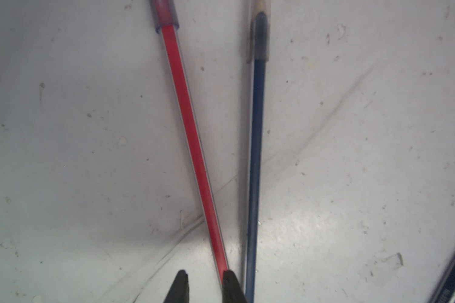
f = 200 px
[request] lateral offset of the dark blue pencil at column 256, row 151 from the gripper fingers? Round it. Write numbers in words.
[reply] right one inch
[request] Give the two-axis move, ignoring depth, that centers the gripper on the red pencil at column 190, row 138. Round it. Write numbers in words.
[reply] left zero inches, up two inches
